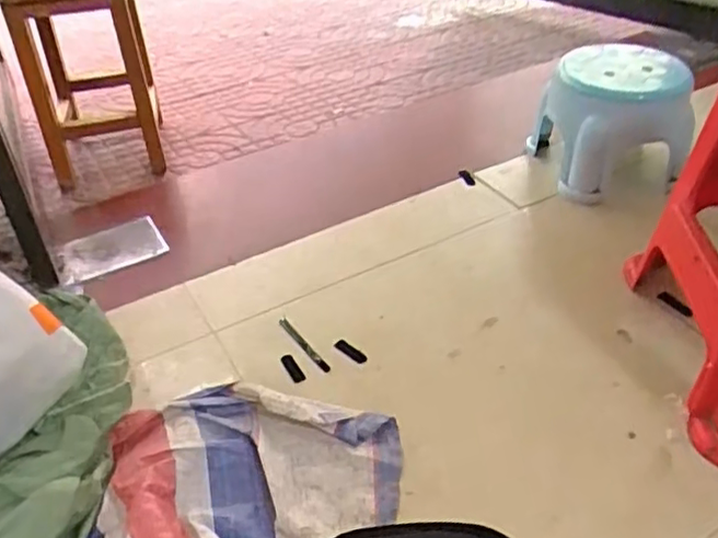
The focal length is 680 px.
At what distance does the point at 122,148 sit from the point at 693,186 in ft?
3.45

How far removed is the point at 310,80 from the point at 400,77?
0.31 meters

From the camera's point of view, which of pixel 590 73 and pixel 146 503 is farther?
pixel 590 73

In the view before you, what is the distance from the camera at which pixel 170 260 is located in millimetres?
1149

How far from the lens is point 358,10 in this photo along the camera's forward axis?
2.47m

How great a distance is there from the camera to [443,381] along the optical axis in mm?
937

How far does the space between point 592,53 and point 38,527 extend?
1259mm

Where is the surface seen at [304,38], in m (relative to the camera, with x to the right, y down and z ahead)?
(-0.160, -0.679, 2.012)

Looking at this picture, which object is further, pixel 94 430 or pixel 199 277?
pixel 199 277

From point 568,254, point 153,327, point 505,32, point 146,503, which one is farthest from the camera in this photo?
point 505,32

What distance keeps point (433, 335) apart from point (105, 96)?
3.284ft

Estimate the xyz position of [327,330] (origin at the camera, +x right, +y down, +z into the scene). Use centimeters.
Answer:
(-4.6, 9.0, 100.2)

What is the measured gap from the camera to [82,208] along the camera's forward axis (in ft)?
4.24

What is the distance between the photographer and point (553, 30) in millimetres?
2214

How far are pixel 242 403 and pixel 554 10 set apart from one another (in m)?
1.98

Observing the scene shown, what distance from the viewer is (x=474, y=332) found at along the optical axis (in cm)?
101.2

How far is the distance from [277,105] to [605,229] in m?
0.84

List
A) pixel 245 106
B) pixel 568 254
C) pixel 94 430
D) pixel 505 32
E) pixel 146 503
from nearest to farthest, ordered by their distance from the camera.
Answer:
pixel 146 503 → pixel 94 430 → pixel 568 254 → pixel 245 106 → pixel 505 32

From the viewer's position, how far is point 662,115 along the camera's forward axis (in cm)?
127.1

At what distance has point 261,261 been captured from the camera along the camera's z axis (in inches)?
44.52

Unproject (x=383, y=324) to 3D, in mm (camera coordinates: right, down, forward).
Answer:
(37, 84, 1022)

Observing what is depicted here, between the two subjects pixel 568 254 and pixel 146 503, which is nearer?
pixel 146 503

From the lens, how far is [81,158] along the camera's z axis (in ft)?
4.70
